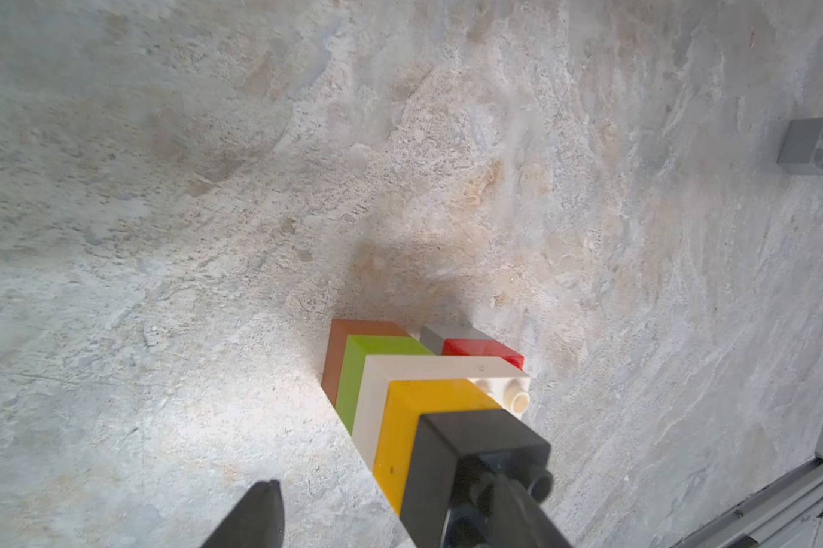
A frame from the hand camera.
Question: Using a camera frame where z increases straight out from the lens, is the z value of the loose grey brick at column 808, row 147 larger than that of the column?
Answer: Yes.

Question: Is the sign of range_to(the column) minus range_to(the loose grey brick at column 808, row 147) positive or negative?
Answer: Negative.

Question: To touch the loose grey brick at column 808, row 147 and then the column, should the gripper travel to the right or left?
Answer: Left.

Question: Suppose the image were accidentally flipped horizontally. Would the loose grey brick at column 808, row 147 then show up to the right or left of the column?
Answer: Left.

